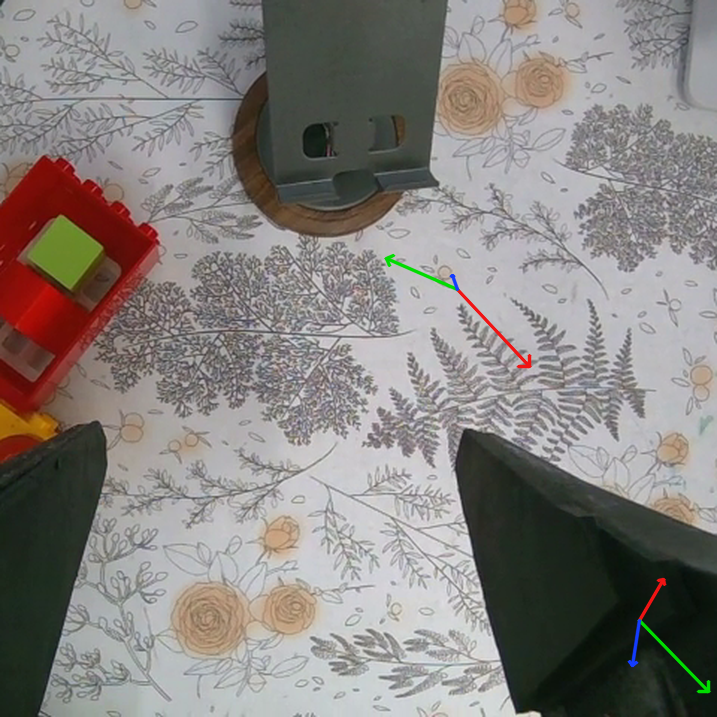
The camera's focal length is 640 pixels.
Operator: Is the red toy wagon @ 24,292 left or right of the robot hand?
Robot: left
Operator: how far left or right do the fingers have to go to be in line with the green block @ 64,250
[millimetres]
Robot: left: 99
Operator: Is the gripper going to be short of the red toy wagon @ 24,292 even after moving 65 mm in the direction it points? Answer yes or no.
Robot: Yes
